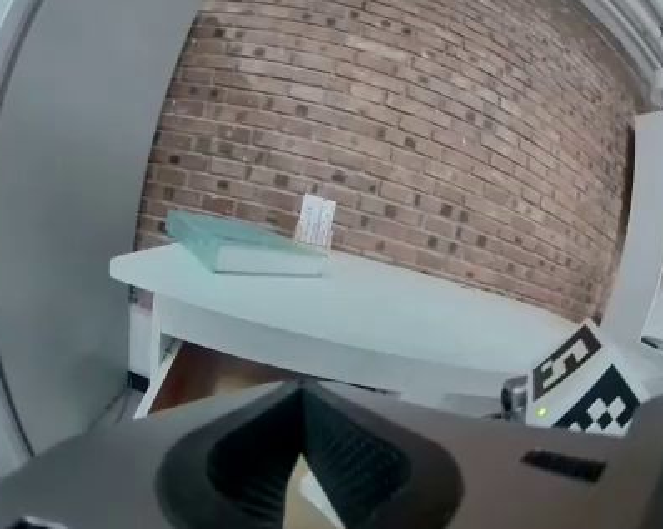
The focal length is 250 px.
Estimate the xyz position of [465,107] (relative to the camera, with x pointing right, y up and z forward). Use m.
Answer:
(0.478, 0.540, 0.754)

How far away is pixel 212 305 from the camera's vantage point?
186 millimetres

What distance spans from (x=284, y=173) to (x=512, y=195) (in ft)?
2.709

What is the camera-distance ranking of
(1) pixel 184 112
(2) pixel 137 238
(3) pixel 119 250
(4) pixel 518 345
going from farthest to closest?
(2) pixel 137 238
(1) pixel 184 112
(3) pixel 119 250
(4) pixel 518 345

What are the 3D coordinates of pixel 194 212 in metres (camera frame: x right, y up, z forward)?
(-0.430, 0.168, 0.709)

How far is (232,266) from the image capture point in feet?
0.817

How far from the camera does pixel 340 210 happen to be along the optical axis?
773mm

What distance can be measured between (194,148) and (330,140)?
430mm

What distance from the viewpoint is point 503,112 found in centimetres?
77.2

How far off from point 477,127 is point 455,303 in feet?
2.270

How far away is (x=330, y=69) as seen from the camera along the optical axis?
0.679 m

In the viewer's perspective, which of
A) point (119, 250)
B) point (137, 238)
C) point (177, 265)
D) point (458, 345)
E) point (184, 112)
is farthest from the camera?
point (137, 238)

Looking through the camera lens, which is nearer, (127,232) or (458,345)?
(458,345)

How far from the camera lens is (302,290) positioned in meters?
0.274

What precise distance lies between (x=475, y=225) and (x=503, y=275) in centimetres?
24.1

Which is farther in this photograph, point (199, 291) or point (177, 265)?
point (177, 265)

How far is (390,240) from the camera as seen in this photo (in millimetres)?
811

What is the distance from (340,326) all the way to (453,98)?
91.9 cm

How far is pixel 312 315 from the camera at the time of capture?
0.215 m

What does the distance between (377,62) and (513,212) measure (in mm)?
715

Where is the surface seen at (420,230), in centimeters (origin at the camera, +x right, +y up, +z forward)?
(29.5, 11.2, 81.7)

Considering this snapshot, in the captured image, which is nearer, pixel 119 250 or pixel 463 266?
pixel 119 250

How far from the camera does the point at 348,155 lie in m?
0.743
